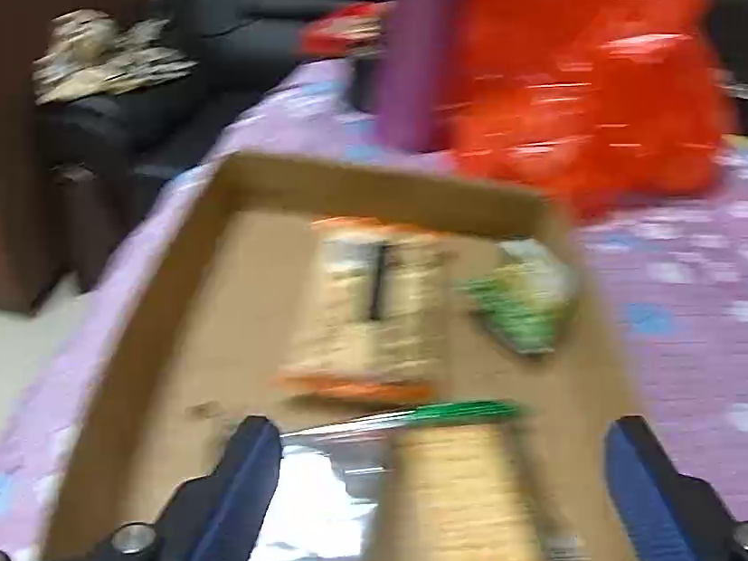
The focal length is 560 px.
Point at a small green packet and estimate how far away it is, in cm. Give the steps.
Pixel: (525, 296)
Endpoints: (493, 269), (561, 329)
Apparent size = √((561 - 493)² + (329 - 269)²) = 91 px
Physical size ≈ 4.6 cm
Distance from the camera = focal length × physical size / apparent size = 560 × 4.6 / 91 = 28.3 cm
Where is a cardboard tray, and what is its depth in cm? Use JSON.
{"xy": [375, 178], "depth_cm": 32.5}
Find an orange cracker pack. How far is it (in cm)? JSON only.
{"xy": [371, 309], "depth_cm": 24.6}
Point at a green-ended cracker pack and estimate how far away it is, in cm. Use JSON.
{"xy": [493, 545], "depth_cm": 16.9}
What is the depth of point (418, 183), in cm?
32.8
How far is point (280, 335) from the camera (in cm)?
25.3
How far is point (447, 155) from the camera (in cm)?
43.0
